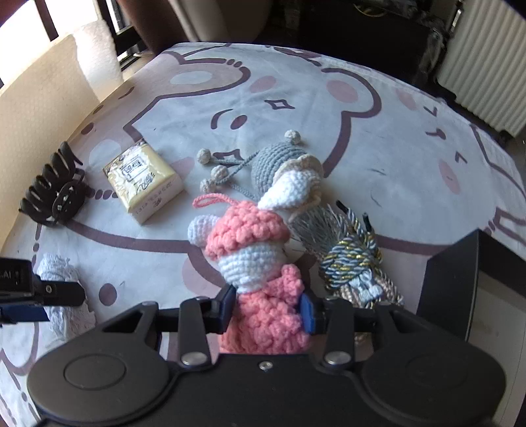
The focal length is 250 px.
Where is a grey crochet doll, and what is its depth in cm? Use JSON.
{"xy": [274, 164], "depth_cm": 16.7}
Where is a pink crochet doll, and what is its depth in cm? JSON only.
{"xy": [256, 256], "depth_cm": 12.5}
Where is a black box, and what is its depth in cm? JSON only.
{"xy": [450, 279], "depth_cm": 13.5}
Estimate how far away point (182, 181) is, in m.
0.22
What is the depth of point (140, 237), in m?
0.19
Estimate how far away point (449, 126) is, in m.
0.26
